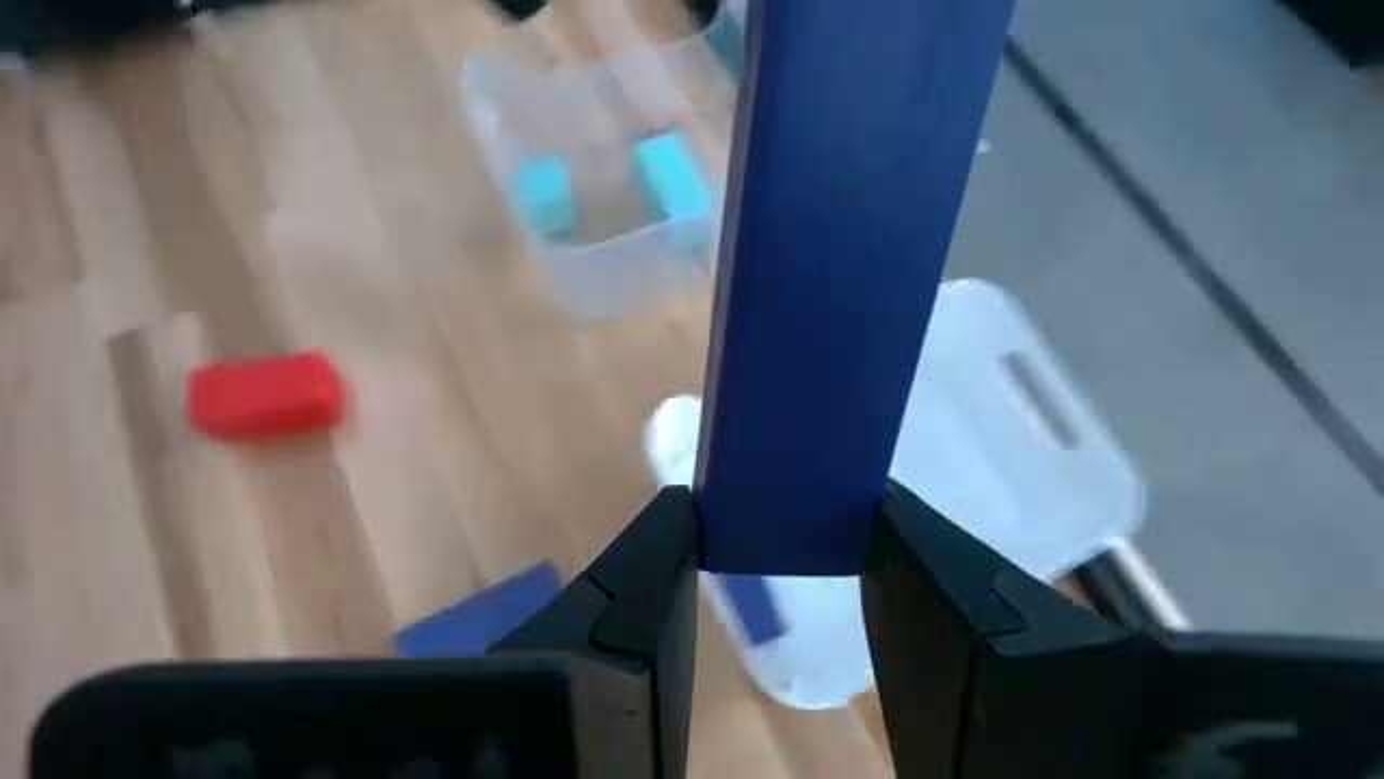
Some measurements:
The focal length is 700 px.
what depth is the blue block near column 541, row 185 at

About 0.395 m.

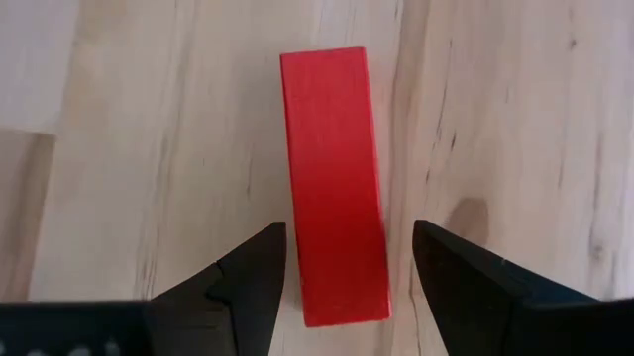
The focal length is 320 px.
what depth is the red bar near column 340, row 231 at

About 0.099 m.

